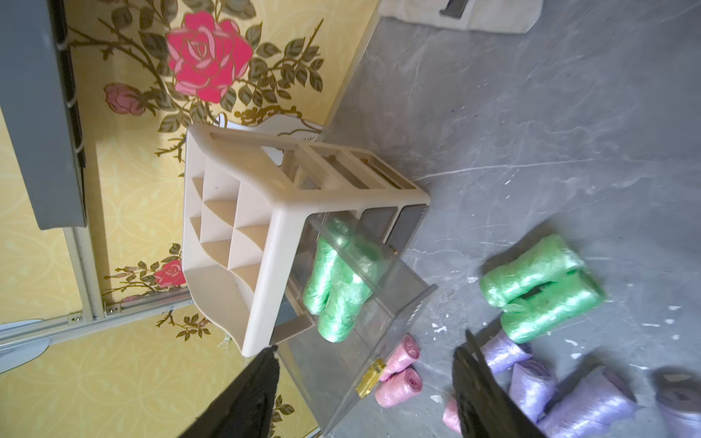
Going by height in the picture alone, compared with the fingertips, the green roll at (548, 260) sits higher.
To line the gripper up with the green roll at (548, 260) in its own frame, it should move 19.9 centimeters to the right and 6.4 centimeters down.
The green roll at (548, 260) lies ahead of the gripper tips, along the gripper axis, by 15.4 centimeters.
